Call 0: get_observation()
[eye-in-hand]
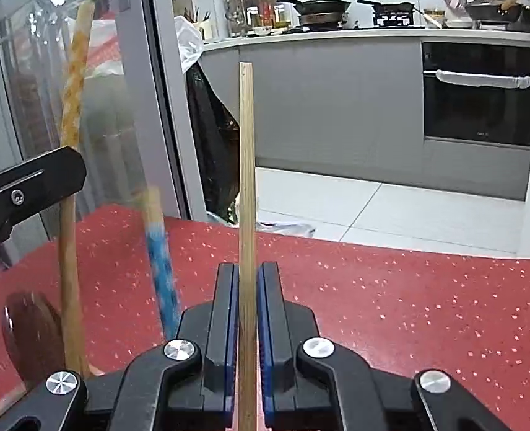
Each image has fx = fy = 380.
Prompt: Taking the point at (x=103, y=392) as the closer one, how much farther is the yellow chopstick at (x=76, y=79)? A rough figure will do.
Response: roughly 70 mm

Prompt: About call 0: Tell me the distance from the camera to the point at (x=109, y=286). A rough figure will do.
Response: roughly 452 mm

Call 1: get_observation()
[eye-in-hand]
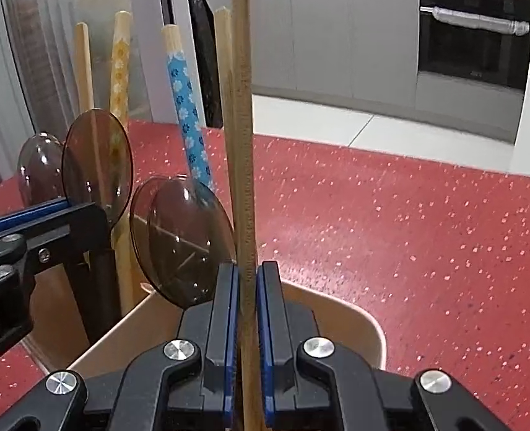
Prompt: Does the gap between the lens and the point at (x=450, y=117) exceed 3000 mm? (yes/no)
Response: no

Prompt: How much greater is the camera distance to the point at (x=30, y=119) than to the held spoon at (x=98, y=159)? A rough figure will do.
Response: roughly 824 mm

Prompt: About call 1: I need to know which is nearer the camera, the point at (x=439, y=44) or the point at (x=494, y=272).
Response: the point at (x=494, y=272)

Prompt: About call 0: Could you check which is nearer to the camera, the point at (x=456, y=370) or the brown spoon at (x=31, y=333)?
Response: the brown spoon at (x=31, y=333)

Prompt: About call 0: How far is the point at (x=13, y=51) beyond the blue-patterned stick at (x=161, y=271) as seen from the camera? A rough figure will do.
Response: roughly 654 mm

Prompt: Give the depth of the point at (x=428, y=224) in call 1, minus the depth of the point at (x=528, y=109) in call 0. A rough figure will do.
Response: -1017 mm

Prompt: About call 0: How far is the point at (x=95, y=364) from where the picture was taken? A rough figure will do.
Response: roughly 330 mm

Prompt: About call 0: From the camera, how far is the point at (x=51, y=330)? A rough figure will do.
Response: roughly 147 mm

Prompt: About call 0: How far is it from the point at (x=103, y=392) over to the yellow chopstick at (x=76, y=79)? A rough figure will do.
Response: roughly 129 mm

